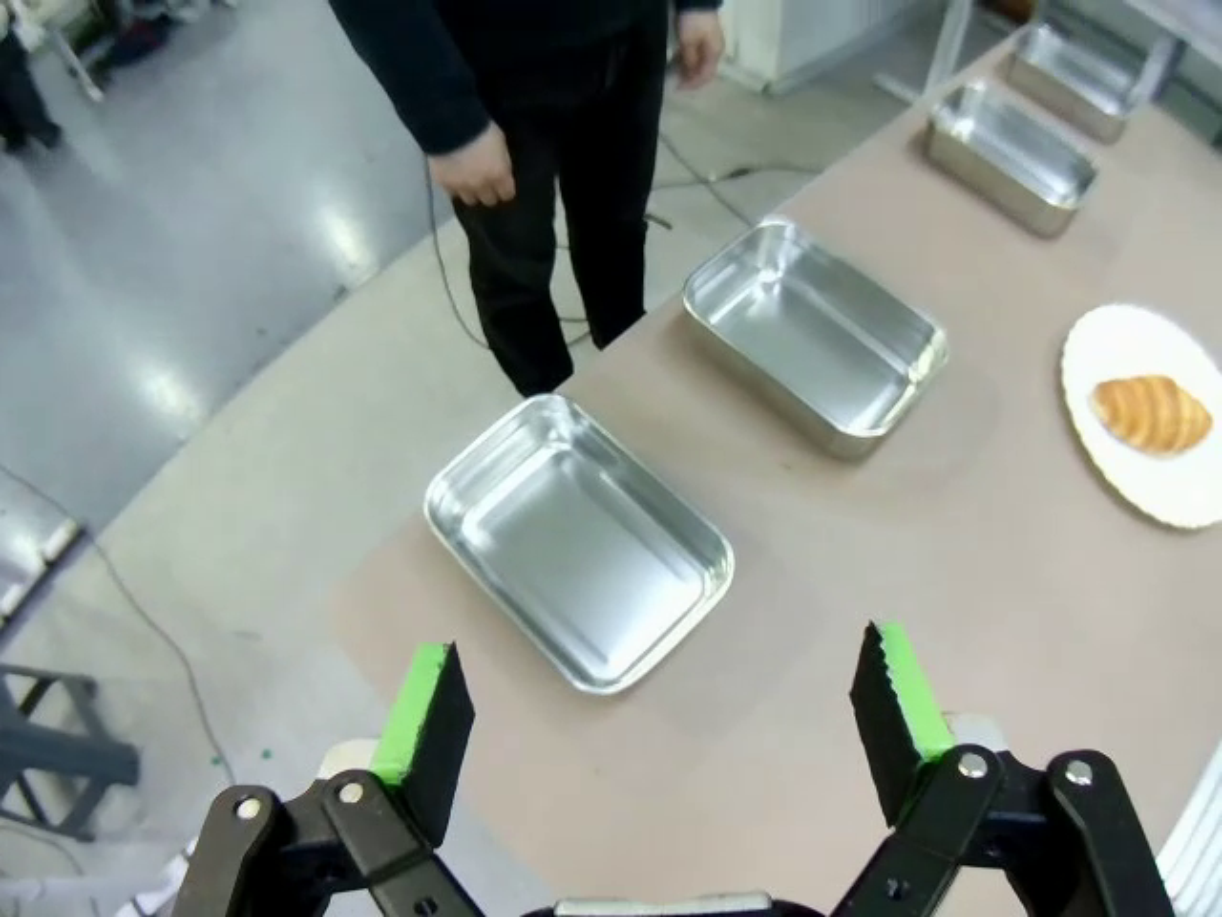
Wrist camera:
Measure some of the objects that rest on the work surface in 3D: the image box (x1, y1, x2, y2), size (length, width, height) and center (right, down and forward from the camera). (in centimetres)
- silver metal tray: [424, 395, 733, 693], [18.1, 13.0, 4.8], [-2.3, 5.5, 45.5] cm
- silver metal tray: [684, 218, 947, 458], [18.4, 14.3, 5.3], [15.0, -9.2, 51.1] cm

